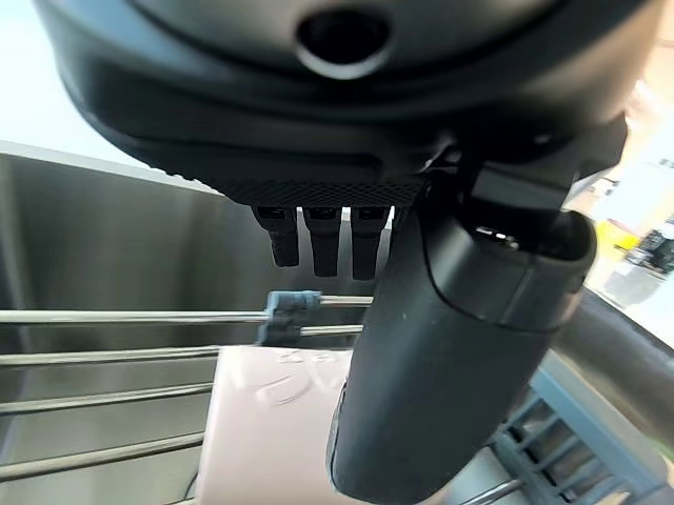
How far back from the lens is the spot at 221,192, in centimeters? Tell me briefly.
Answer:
Approximately 8.2 cm.
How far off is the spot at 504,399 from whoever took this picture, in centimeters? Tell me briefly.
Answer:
Roughly 6.5 cm.
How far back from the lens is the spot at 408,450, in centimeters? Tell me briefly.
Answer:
Close to 7.5 cm.
